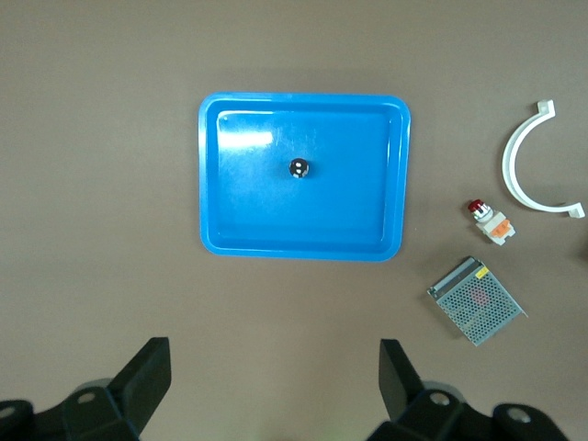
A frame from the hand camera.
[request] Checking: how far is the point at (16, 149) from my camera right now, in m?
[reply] 0.61 meters.
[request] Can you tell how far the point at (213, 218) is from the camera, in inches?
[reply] 24 inches.
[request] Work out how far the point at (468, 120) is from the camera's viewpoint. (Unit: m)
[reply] 0.58 meters.
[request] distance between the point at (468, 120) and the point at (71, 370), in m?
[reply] 0.85 meters.
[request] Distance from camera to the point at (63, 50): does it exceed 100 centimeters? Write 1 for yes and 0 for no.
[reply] 0
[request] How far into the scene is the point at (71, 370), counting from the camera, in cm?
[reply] 68 centimeters.
